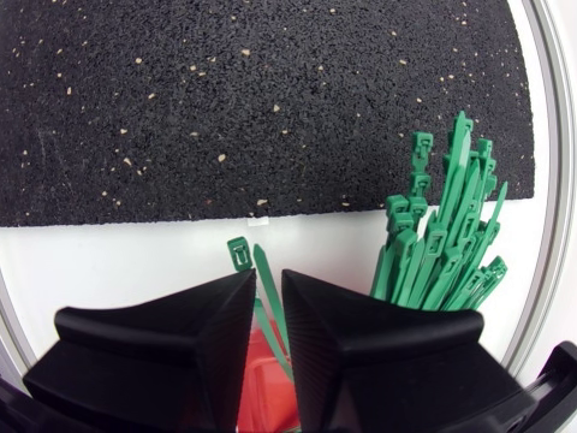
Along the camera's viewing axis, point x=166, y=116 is 15.2 cm out.
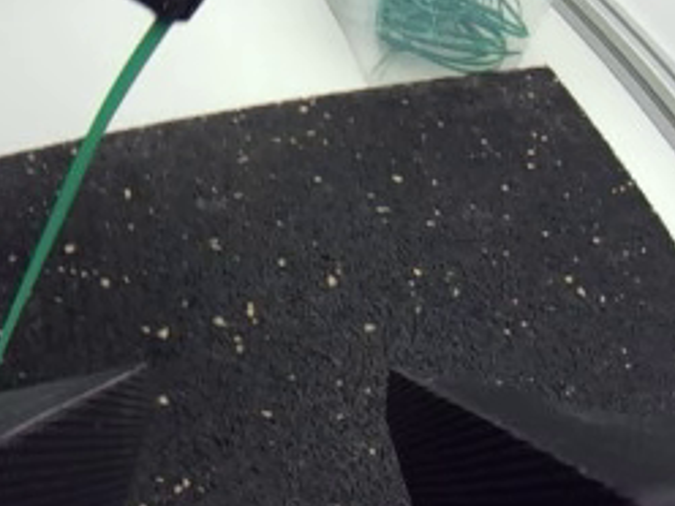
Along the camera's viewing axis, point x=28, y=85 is 45.5 cm out.
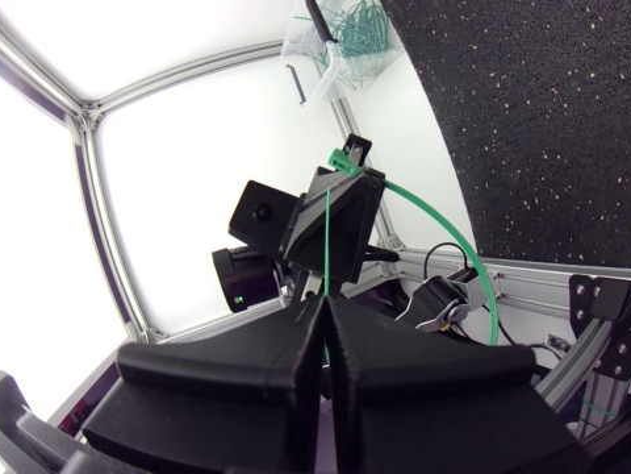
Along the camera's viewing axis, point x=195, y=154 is 75.8 cm out.
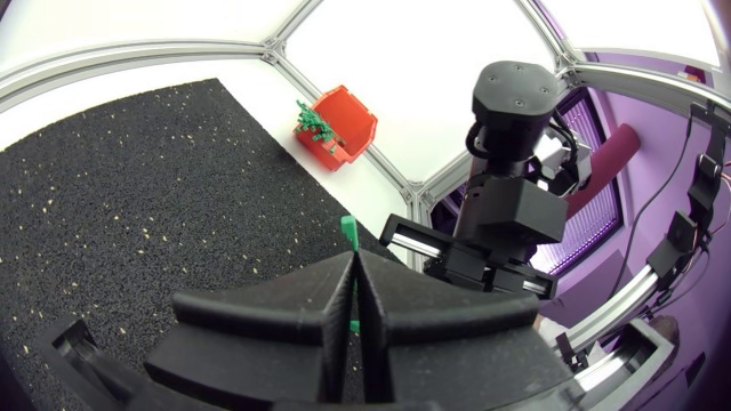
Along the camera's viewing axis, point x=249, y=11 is 50.9 cm out.
